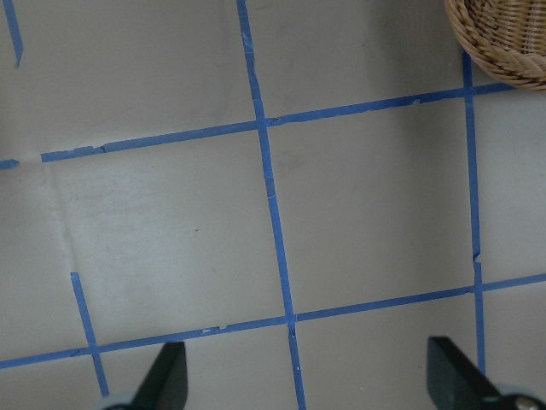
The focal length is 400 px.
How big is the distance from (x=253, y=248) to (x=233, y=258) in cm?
2.7

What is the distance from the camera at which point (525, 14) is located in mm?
418

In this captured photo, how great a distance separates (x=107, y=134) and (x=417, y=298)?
0.414 metres

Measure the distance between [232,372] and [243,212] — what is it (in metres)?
0.208

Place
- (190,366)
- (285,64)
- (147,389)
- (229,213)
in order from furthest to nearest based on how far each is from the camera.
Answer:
1. (190,366)
2. (229,213)
3. (285,64)
4. (147,389)

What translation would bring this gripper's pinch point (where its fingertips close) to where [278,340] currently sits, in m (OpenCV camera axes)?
(-0.007, 0.111, 0.335)

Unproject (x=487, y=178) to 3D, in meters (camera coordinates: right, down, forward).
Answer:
(0.250, -0.032, 0.466)

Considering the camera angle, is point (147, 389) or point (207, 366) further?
point (207, 366)

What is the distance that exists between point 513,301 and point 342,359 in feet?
0.741

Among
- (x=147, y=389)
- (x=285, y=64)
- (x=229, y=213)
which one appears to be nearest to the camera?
(x=147, y=389)

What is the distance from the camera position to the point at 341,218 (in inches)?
18.44

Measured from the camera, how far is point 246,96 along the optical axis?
43.8 cm

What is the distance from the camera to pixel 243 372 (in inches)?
19.75

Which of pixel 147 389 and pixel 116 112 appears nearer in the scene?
pixel 147 389

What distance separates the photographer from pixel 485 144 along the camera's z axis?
458 mm

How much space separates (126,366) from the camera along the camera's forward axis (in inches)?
19.47

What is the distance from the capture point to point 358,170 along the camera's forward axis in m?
0.458

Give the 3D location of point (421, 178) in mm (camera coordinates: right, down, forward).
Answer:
(171, -31, 463)

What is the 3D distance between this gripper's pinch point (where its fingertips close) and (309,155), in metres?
0.315

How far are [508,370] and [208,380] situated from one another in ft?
1.274

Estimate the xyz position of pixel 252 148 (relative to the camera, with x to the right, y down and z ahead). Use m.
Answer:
(-0.026, -0.064, 0.449)

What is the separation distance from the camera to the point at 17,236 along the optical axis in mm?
459

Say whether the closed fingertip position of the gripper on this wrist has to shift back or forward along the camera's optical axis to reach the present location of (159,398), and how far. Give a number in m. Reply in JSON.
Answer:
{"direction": "back", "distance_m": 0.047}

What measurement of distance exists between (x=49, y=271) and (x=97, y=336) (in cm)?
9.7

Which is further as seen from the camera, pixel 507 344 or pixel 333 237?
pixel 507 344

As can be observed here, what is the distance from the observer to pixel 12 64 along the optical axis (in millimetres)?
423

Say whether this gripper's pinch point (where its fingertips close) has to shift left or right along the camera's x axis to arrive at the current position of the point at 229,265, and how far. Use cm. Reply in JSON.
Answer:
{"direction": "left", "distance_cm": 6.6}
